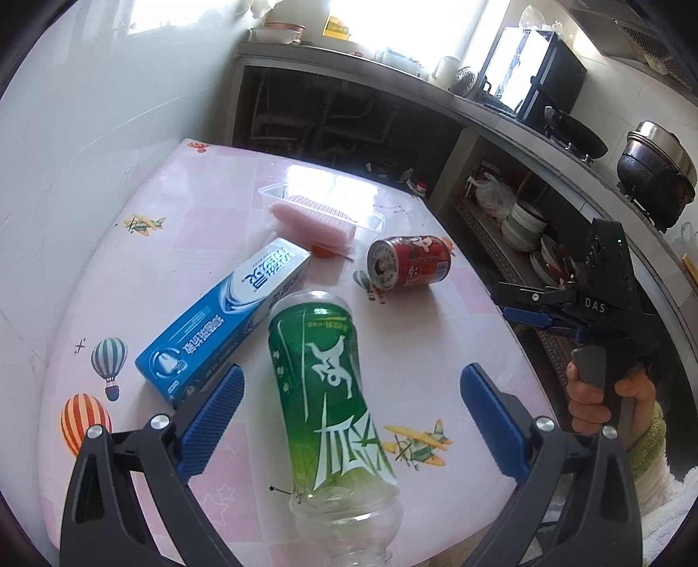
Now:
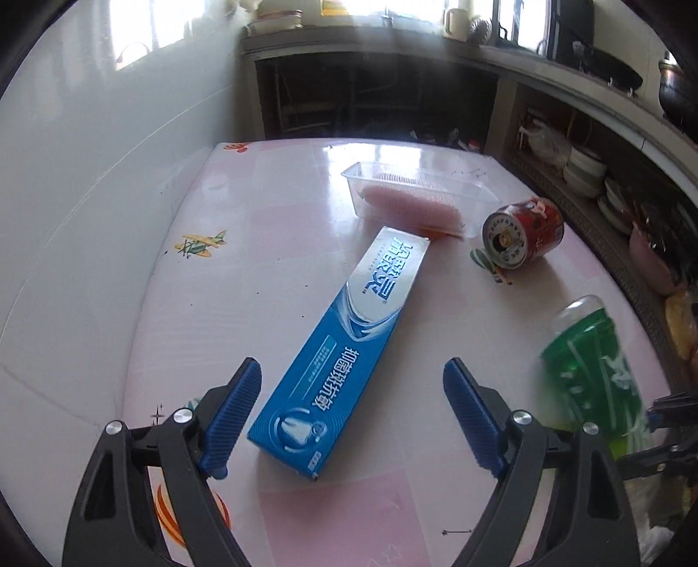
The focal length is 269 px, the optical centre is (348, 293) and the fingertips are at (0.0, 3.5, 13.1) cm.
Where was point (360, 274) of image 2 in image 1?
[244, 268]
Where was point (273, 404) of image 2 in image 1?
[157, 342]
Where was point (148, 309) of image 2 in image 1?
[92, 267]
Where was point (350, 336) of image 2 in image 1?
[221, 308]
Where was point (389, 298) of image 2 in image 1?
[259, 289]
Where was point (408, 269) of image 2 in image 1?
[282, 272]
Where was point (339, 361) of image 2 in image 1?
[208, 323]
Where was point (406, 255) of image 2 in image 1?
[286, 261]
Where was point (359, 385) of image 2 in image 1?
[217, 342]
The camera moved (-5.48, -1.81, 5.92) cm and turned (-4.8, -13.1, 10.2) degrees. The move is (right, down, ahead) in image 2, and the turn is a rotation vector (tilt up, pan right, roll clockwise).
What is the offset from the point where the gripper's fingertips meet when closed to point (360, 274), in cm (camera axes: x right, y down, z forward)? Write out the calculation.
In image 1: (244, 268)
Lens distortion: too large to triangulate
Depth by eye ≈ 20.0 cm
Right of the camera = (x - centre x) * depth / focal length = (360 - 348) * 20.0 / 269 = 0.9 cm
Down from the camera = (y - centre y) * depth / focal length = (274 - 293) * 20.0 / 269 = -1.4 cm
From the fingertips = (right, down, depth) - fingertips = (0.9, -1.4, 20.0) - (0.0, 3.5, 13.1) = (0.9, -4.9, 6.9) cm
If I closed now, would that point be between the fingertips? no
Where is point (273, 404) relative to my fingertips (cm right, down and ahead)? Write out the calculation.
In image 1: (157, 342)
Lens distortion: too large to triangulate
Depth by eye ≈ 13.9 cm
Right of the camera ≈ -4.2 cm
Down from the camera ≈ 6.3 cm
From the fingertips = (right, down, depth) - fingertips = (-4.2, 6.3, 13.9) - (0.0, 3.5, 13.1) = (-4.2, 2.8, 0.8) cm
If I closed now, would that point be between the fingertips? no
